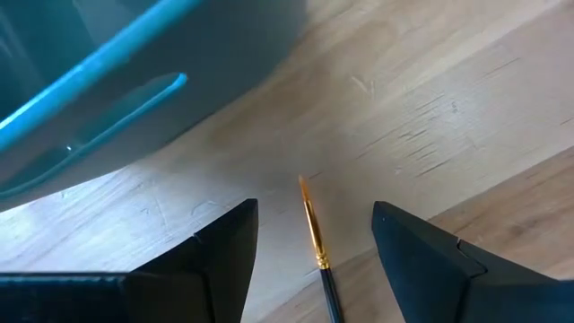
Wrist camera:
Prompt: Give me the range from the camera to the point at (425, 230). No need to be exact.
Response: About 0.08 m.

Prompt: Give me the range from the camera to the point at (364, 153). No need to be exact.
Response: About 0.11 m.

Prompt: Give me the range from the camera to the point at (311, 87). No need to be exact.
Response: About 0.11 m.

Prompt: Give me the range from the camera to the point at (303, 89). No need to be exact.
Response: About 0.11 m.

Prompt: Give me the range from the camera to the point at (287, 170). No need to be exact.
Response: About 0.11 m.

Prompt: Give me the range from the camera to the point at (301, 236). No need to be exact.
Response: About 0.11 m.

